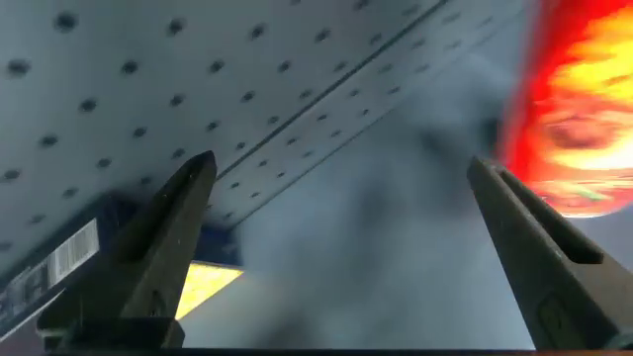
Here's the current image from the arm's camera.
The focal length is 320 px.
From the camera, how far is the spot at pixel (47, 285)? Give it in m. 0.152
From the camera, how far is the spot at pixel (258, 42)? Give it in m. 0.148
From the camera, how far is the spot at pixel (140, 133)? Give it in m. 0.153
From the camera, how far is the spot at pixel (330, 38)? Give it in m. 0.167
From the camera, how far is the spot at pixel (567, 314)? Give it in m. 0.074
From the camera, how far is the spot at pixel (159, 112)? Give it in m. 0.149
